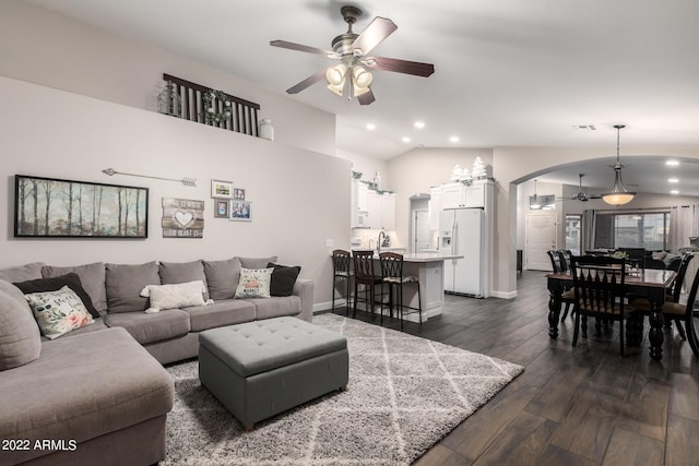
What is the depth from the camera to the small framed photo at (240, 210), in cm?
433.2
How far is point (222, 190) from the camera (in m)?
4.14
